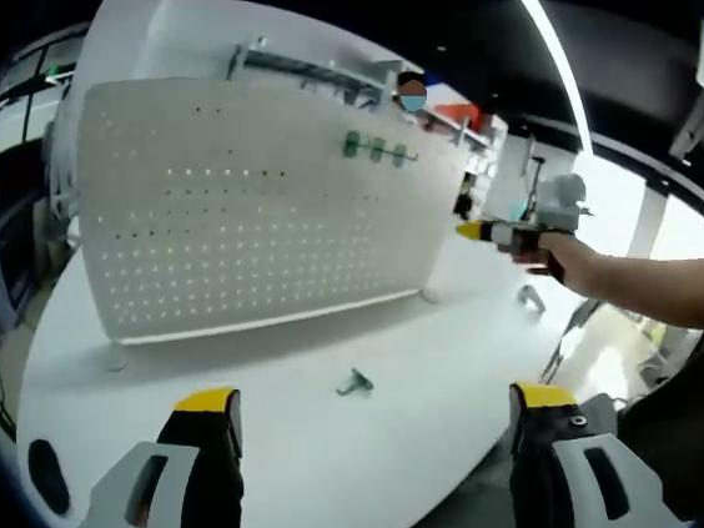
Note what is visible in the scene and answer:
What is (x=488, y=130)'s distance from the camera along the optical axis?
3.892 m

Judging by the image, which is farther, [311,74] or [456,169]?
[311,74]

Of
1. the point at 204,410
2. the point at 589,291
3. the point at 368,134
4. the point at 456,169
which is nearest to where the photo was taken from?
the point at 204,410

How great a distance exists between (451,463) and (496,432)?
102 mm

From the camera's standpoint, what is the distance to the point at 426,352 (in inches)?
18.08

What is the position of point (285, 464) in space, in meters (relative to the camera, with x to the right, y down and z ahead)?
(-0.080, 0.224, 0.228)

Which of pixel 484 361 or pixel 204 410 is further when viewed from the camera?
pixel 484 361

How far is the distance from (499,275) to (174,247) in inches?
41.29

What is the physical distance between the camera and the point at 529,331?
0.584 m

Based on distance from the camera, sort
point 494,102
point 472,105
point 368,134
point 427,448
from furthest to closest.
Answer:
point 472,105
point 494,102
point 368,134
point 427,448

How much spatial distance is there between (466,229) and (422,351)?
0.242m

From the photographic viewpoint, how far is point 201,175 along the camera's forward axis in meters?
0.282

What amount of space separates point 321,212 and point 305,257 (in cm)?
7.8

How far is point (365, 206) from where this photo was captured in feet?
1.481

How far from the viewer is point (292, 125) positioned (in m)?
0.317

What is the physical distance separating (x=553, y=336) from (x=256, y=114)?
33.41 inches

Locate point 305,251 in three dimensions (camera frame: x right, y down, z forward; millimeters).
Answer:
(-76, -20, 426)

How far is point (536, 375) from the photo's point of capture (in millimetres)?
424

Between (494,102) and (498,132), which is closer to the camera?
(494,102)

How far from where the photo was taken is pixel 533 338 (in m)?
0.551

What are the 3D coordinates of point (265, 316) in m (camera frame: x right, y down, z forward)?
(-0.152, 0.090, 0.438)

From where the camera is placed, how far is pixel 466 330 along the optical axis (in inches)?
21.60

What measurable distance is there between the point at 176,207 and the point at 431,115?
3.677 meters
